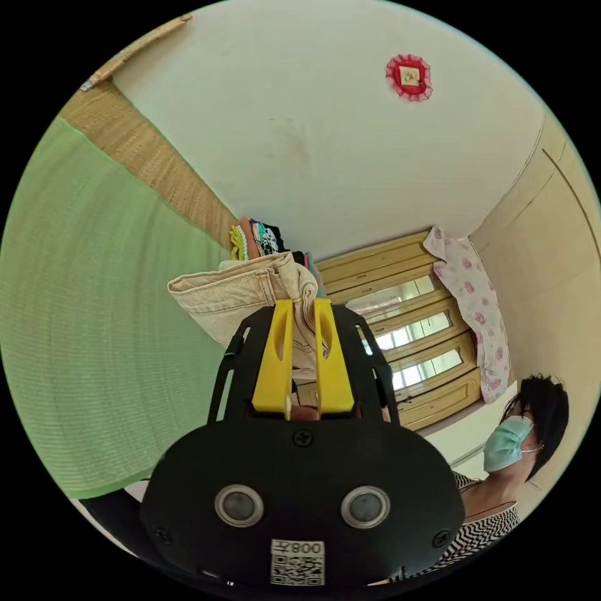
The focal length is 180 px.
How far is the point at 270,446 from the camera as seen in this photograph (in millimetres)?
44

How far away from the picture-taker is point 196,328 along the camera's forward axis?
52.6cm

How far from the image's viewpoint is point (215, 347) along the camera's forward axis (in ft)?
1.93

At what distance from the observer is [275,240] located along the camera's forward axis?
3.454 feet

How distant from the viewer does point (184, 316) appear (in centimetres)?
49.2

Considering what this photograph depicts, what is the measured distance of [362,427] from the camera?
49 mm
